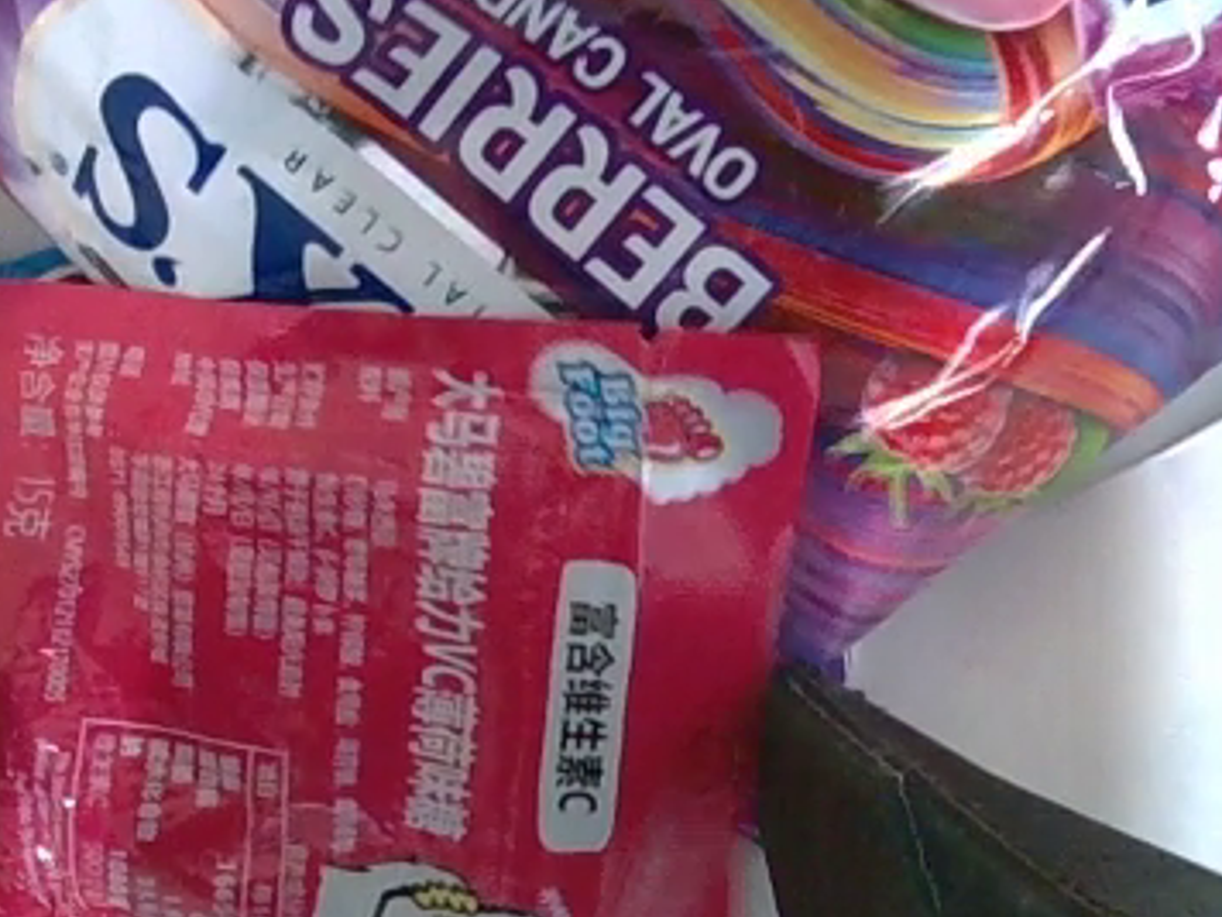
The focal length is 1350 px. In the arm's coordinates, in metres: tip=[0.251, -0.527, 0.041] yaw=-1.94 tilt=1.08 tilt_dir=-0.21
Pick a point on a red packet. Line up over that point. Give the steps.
Red packet: at (341, 654)
Going straight down, the gripper lands at: (355, 704)
Offset right in the image ≈ 0.005 m
Offset up in the image ≈ 0.004 m
Image right, in the arm's axes = (cos(yaw), sin(yaw)) = (cos(-1.94), sin(-1.94)) = (-0.361, -0.933)
Image up, in the arm's axes = (-sin(yaw), cos(yaw)) = (0.933, -0.361)
Move = offset right * image right + offset up * image up = 0.005 * (-0.361, -0.933) + 0.004 * (0.933, -0.361) = (0.002, -0.006) m
Goal = tip + move = (0.251, -0.527) + (0.002, -0.006) = (0.253, -0.533) m
Length of the move = sqrt(0.002^2 + (-0.006)^2) = 0.006 m
Lined up before moving (within 0.02 m)? 0.006 < 0.02, so yes
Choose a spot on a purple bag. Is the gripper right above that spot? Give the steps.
Purple bag: at (791, 73)
Going straight down, the gripper lands at: (355, 704)
Offset right in the image ≈ 0.051 m
Offset up in the image ≈ 0.052 m
Image right, in the arm's axes = (cos(yaw), sin(yaw)) = (cos(-1.94), sin(-1.94)) = (-0.361, -0.933)
Image up, in the arm's axes = (-sin(yaw), cos(yaw)) = (0.933, -0.361)
Move = offset right * image right + offset up * image up = 0.051 * (-0.361, -0.933) + 0.052 * (0.933, -0.361) = (0.030, -0.066) m
Goal = tip + move = (0.251, -0.527) + (0.030, -0.066) = (0.281, -0.593) m
Length of the move = sqrt(0.030^2 + (-0.066)^2) = 0.072 m
Lined up (within 0.02 m)? 0.072 >= 0.02, so no
